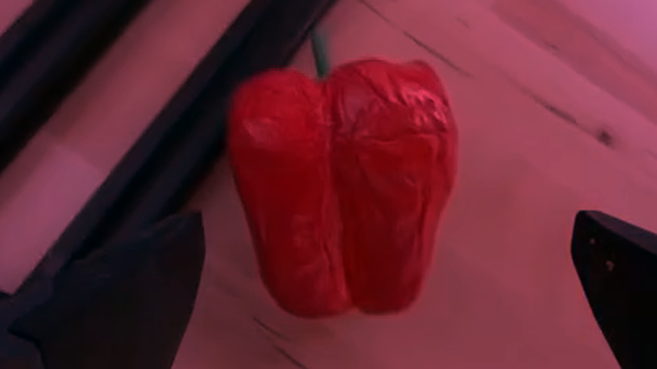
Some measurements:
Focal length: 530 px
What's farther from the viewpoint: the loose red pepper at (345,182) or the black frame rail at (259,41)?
black frame rail

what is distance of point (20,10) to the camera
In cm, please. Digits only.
18.2

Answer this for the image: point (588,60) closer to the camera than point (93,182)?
no

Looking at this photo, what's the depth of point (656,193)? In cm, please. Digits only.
20.3

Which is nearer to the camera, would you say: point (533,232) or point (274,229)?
point (274,229)

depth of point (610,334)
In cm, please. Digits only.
9.5

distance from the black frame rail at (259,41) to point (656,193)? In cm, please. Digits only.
16.5

